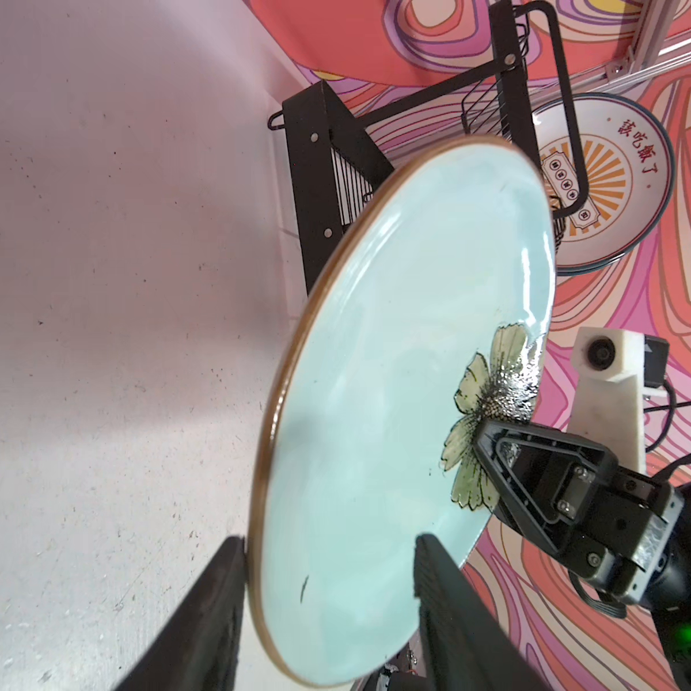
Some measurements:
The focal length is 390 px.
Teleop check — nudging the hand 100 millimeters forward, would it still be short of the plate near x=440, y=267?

No.

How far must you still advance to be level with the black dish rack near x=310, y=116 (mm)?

Roughly 387 millimeters.

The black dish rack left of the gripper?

Yes.

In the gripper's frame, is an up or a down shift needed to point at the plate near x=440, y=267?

Up.

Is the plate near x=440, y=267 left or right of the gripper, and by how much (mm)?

Right 38 millimeters.

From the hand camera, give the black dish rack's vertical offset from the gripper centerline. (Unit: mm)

Up 101 millimeters.

